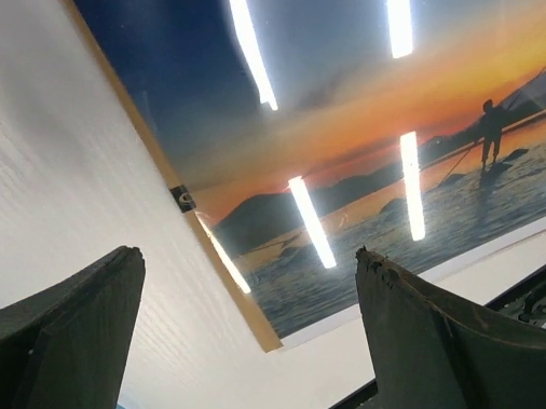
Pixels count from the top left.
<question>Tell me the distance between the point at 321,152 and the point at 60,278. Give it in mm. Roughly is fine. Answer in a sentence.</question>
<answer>The actual distance between the point at 321,152 and the point at 60,278 is close to 137 mm.</answer>
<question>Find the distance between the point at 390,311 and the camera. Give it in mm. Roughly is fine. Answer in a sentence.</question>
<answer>In camera coordinates, the point at 390,311 has a depth of 112 mm.</answer>
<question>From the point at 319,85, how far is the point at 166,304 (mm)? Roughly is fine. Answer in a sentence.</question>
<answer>The Euclidean distance from the point at 319,85 to the point at 166,304 measures 140 mm.</answer>
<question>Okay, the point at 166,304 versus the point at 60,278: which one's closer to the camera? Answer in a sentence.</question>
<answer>Measured from the camera, the closer of the point at 166,304 and the point at 60,278 is the point at 60,278.</answer>
